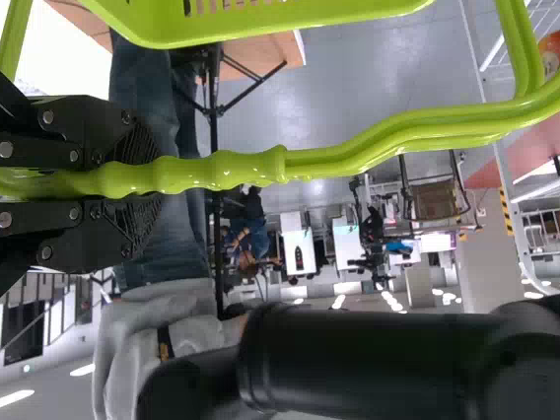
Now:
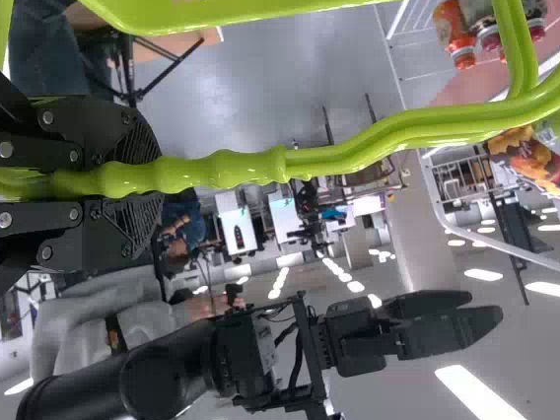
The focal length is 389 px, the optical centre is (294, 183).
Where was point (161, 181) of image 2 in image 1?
moved
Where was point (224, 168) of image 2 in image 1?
moved
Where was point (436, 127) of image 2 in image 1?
moved
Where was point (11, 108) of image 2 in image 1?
on the gripper
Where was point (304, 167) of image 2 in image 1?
moved
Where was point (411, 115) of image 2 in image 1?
moved
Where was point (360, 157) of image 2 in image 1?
moved
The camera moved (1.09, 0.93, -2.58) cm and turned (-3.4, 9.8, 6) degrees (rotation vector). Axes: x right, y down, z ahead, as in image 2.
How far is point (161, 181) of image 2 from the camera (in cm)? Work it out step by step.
Same point in image 1: it moved, so can't triangulate
Depth: about 15.0 cm
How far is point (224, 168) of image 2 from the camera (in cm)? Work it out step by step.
Same point in image 1: it moved, so can't triangulate
Depth: about 15.3 cm
